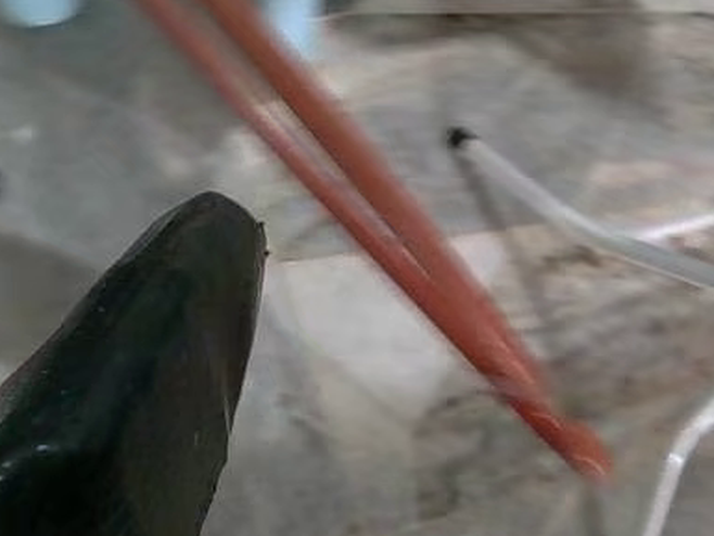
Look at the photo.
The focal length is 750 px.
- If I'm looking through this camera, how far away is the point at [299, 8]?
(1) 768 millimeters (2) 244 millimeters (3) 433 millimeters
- (1)
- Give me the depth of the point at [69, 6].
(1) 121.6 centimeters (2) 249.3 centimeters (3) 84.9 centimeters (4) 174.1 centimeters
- (3)
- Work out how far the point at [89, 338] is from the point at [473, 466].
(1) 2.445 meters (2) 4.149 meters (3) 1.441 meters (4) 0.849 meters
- (4)
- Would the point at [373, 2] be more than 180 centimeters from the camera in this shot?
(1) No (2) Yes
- (1)
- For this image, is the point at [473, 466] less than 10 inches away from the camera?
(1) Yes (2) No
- (2)
